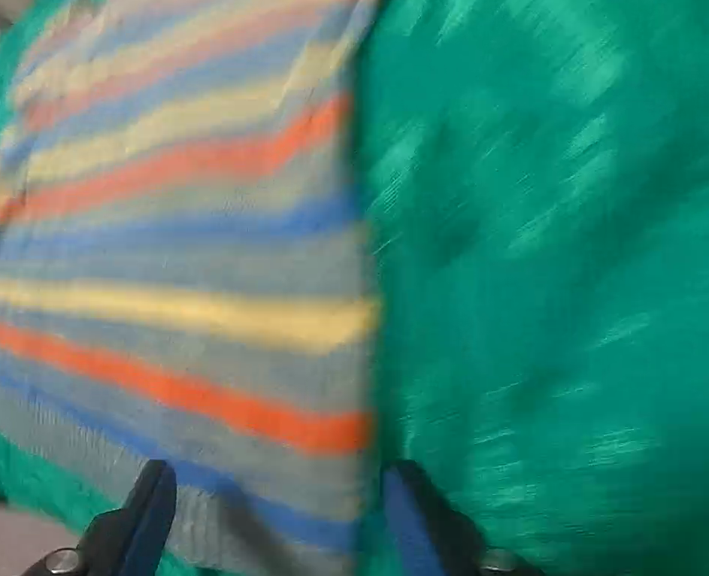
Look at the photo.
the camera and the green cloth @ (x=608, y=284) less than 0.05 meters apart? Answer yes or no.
no

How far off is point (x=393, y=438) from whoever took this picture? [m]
0.107

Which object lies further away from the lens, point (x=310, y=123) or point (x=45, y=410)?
point (x=45, y=410)

